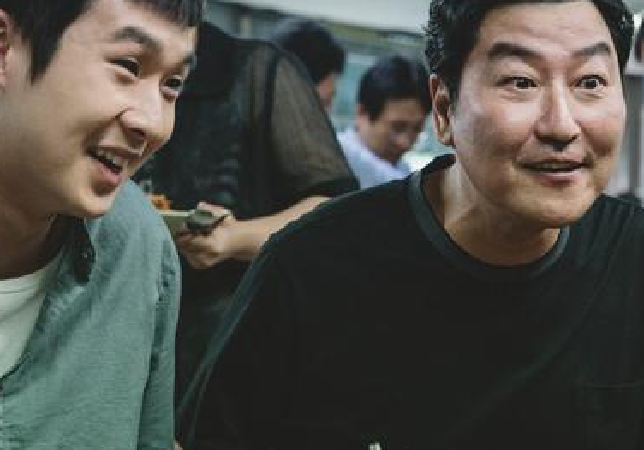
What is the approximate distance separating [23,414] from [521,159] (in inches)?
31.5

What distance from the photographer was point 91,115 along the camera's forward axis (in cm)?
169

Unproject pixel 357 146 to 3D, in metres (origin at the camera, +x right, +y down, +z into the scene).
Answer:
(0.12, -0.28, 5.45)

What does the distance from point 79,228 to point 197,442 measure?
47 cm

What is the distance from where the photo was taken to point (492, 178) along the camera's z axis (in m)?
2.17

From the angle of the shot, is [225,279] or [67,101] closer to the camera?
[67,101]

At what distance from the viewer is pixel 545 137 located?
2145 millimetres

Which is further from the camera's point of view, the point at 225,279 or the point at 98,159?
the point at 225,279

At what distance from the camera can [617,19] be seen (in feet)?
7.47

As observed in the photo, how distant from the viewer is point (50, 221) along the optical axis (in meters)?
1.83

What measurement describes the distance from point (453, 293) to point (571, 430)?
25 cm

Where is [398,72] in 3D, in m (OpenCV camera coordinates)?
(0.28, -0.55, 5.66)

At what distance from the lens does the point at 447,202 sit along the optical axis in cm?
229

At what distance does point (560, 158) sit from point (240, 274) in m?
0.86

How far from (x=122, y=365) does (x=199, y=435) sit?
0.35 meters

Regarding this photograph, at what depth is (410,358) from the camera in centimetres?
218

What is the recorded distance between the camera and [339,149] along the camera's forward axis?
2937 mm

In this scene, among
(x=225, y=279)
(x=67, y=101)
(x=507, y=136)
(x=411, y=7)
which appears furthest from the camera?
(x=411, y=7)

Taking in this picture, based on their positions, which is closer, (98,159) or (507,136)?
(98,159)

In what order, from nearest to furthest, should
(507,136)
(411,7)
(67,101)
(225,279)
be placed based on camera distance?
(67,101)
(507,136)
(225,279)
(411,7)

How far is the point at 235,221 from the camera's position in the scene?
2.75 m

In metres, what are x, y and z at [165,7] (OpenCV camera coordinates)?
(-0.18, -0.24, 1.75)

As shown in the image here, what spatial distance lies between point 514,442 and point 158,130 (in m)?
0.72
